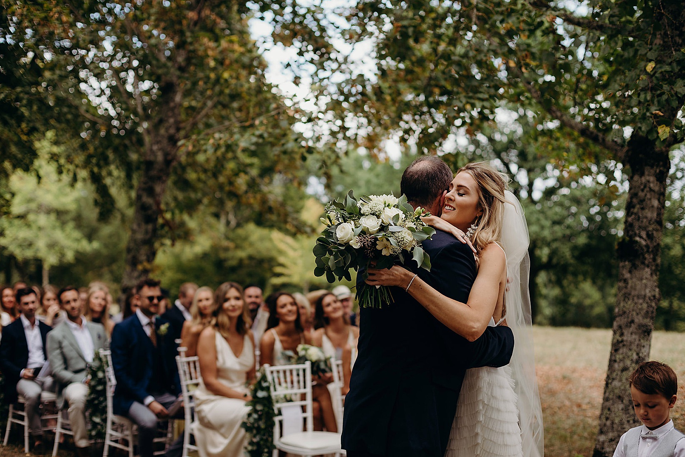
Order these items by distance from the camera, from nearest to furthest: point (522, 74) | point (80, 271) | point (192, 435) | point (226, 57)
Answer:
point (522, 74), point (192, 435), point (226, 57), point (80, 271)

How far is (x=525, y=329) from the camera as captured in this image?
10.9ft

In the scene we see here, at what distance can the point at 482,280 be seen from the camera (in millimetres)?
2493

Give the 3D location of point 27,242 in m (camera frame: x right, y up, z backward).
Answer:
(-17.80, -0.78, -30.92)

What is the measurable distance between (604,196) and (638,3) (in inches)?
101

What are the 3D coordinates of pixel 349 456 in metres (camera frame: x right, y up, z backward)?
(0.03, -1.07, -2.57)

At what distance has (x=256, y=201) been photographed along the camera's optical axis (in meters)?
11.2

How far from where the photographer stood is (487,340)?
256 cm

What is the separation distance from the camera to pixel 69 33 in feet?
25.3

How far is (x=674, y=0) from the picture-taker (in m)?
4.39

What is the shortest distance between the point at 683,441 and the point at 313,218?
24.9 metres

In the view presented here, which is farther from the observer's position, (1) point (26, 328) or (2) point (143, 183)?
(2) point (143, 183)

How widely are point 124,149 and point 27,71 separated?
341 centimetres

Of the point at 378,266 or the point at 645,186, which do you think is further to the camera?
the point at 645,186

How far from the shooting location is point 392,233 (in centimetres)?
230

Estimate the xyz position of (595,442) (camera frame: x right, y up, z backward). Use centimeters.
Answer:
(250, -211, -541)

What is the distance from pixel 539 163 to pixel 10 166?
19677 millimetres

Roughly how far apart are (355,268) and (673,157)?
204 inches

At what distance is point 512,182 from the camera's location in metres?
3.78

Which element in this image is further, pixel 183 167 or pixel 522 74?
pixel 183 167

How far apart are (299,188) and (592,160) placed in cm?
521

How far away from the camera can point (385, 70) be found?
730 cm

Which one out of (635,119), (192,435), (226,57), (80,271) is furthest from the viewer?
(80,271)
